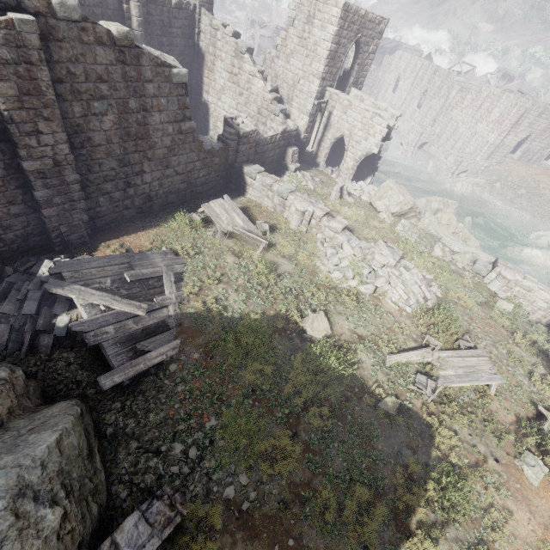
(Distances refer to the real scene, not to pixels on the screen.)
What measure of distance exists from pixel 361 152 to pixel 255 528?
21.9m

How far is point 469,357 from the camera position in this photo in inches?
387

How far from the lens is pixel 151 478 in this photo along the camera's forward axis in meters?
6.05

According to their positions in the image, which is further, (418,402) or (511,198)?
(511,198)

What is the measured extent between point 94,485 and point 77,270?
5.49 meters

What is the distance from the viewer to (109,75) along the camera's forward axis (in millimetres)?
8688

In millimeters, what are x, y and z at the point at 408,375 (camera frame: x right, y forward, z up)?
(4491, 9242, -3365)

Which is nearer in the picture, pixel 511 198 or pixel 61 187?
pixel 61 187

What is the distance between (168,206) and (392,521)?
1423 cm

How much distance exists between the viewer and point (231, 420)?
7160 millimetres

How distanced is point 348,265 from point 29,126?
1189 centimetres

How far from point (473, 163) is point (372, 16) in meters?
26.0

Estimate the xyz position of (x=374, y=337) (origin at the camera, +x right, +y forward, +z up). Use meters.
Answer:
(3.66, 10.14, -2.30)

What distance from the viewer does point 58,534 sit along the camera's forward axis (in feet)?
14.8

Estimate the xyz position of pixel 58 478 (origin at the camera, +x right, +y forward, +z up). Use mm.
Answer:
(-3838, 4883, -3609)

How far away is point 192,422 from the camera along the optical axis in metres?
7.00

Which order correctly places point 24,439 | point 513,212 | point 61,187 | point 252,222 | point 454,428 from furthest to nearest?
point 513,212 → point 252,222 → point 61,187 → point 454,428 → point 24,439

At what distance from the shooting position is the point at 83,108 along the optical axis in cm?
867

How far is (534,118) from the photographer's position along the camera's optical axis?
1315 inches

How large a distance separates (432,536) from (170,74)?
15.7 m

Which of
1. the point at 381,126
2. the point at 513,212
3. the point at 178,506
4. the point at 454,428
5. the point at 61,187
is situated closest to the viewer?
the point at 178,506

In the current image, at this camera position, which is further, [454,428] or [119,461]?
[454,428]

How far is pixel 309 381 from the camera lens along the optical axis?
27.8 feet
